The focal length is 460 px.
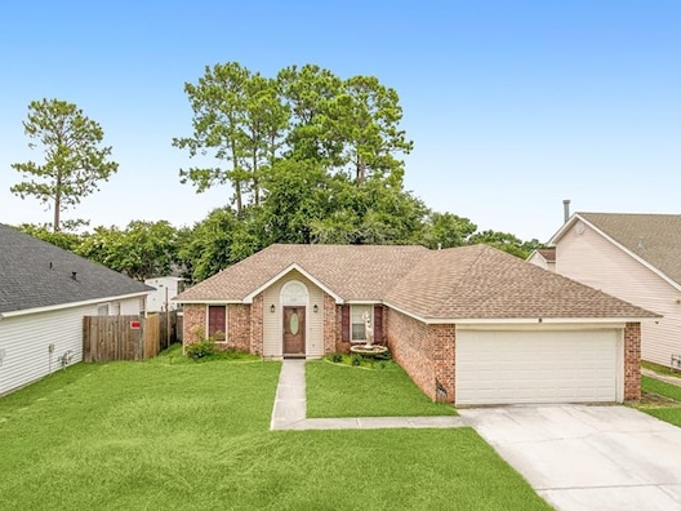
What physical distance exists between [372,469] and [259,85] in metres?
35.2

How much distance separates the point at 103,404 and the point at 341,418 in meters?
5.79

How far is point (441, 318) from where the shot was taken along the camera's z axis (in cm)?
1080

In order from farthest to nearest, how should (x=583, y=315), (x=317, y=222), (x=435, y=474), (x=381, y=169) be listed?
(x=381, y=169)
(x=317, y=222)
(x=583, y=315)
(x=435, y=474)

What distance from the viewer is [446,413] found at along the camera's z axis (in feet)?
33.7

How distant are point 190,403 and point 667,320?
15.4 meters

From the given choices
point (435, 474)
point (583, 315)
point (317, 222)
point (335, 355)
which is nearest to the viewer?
point (435, 474)

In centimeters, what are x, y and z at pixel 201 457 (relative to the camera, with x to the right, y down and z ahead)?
(-229, 335, 781)

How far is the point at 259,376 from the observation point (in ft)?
47.3

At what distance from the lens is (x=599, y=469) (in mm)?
7211

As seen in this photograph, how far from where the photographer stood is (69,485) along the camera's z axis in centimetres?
691

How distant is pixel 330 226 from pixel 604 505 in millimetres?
23944

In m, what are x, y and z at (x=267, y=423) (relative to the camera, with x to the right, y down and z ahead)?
(-1.49, 3.47, 9.63)

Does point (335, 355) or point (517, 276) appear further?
point (335, 355)

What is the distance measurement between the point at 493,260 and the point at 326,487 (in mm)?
9553

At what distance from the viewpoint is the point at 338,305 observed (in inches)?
707

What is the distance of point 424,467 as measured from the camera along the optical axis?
7.28 m

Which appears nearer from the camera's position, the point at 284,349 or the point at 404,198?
the point at 284,349

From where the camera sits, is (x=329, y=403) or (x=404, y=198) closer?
(x=329, y=403)

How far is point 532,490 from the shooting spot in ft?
21.1

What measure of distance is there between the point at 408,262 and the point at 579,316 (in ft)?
36.1

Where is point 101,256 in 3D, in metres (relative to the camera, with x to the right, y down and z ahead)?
(-16.23, 0.02, 32.27)

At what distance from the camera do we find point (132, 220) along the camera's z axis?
117 feet
